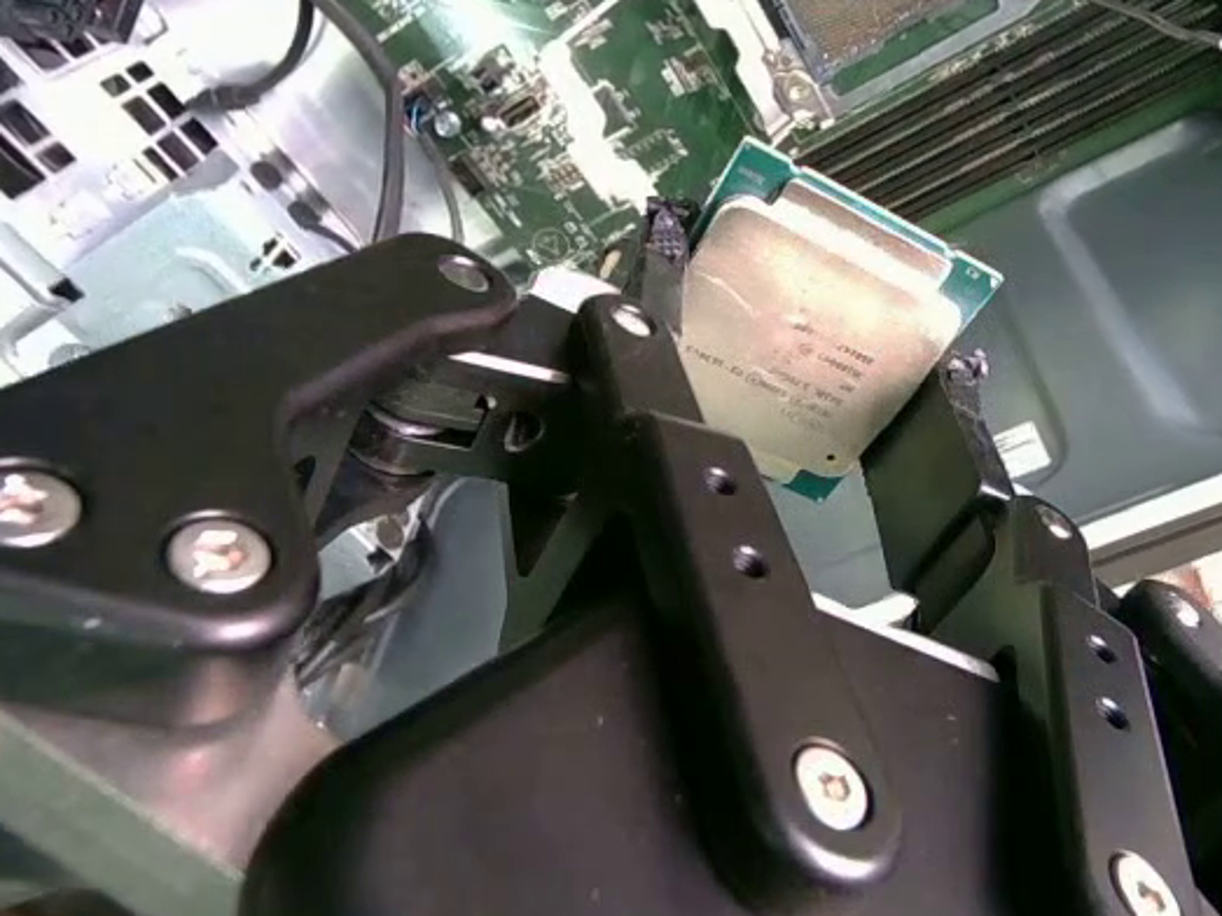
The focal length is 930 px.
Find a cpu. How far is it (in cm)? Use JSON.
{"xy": [816, 339], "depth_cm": 14.7}
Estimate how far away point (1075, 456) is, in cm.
20.9
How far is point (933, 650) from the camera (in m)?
0.095
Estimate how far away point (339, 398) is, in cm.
8.5
